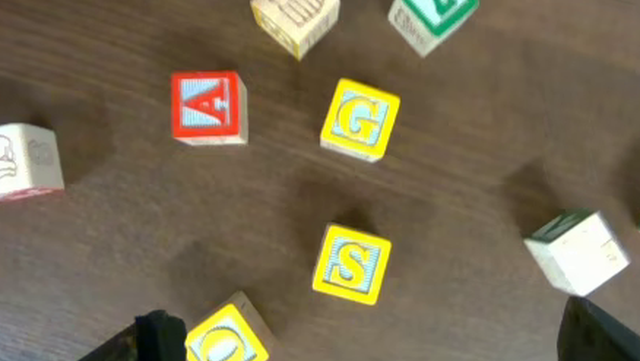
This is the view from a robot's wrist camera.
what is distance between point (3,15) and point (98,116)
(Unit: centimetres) 7.4cm
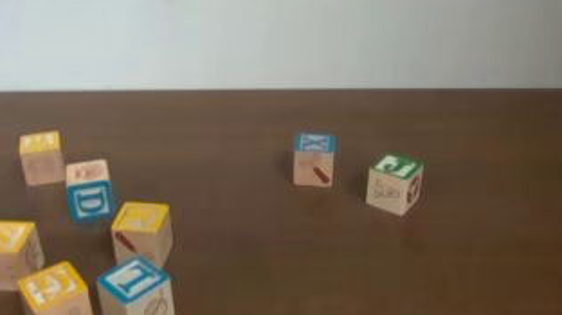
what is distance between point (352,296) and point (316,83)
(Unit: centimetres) 32.2cm
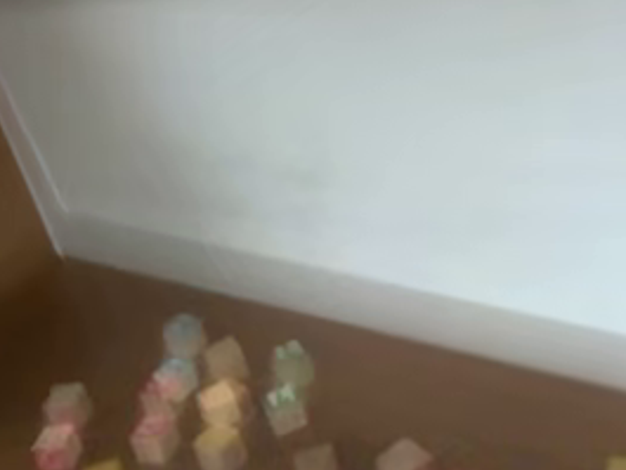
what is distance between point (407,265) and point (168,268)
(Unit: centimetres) 38.5cm
